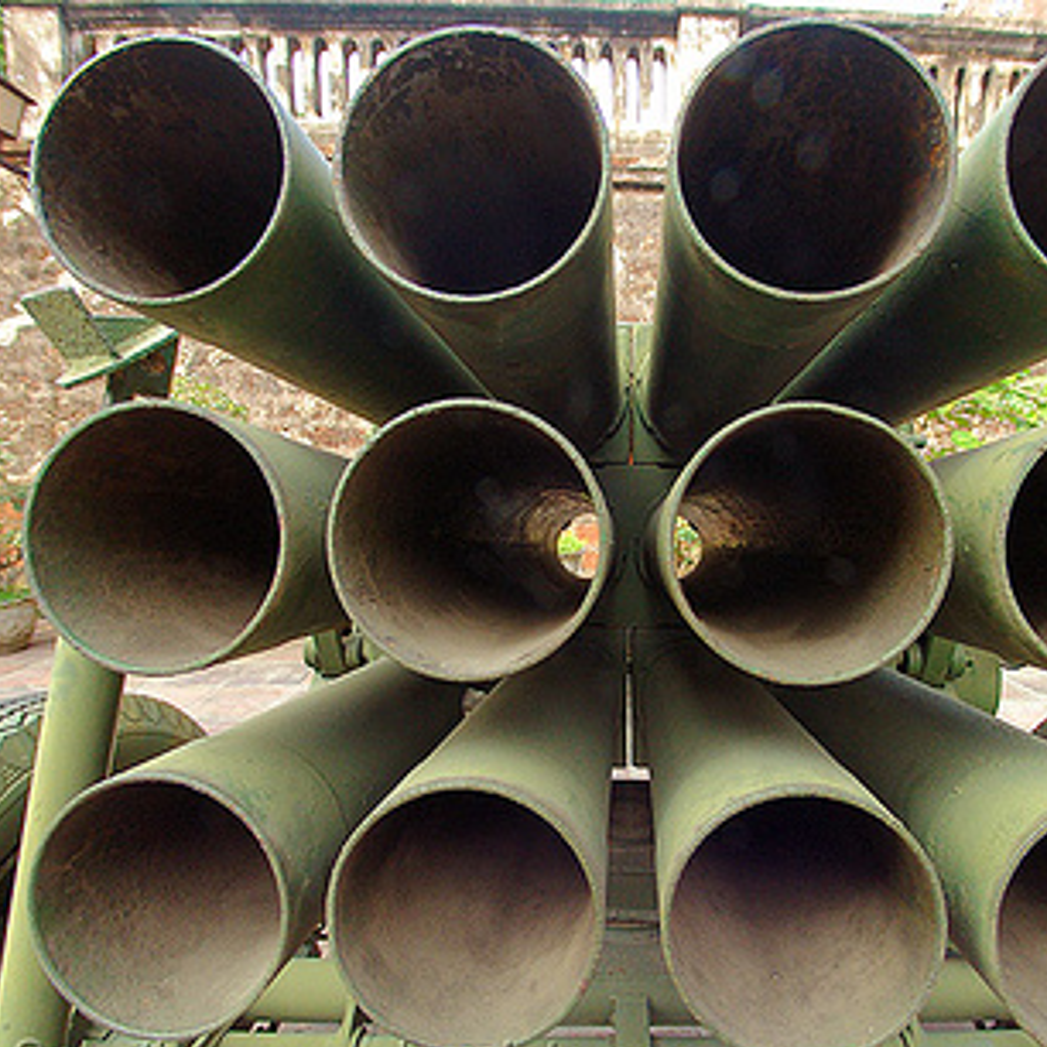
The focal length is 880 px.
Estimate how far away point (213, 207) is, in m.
0.364
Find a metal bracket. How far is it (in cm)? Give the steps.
Pixel: (104, 347)
Edges: (22, 302), (169, 378)
Size in pixels = √((169 − 22)² + (378 − 302)²) = 165 px
Actual size ≈ 8.4 cm
Depth = focal length × actual size / size in pixels = 880 × 8.4 / 165 = 44.8 cm
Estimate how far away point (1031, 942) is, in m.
0.352
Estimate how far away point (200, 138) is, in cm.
34.1
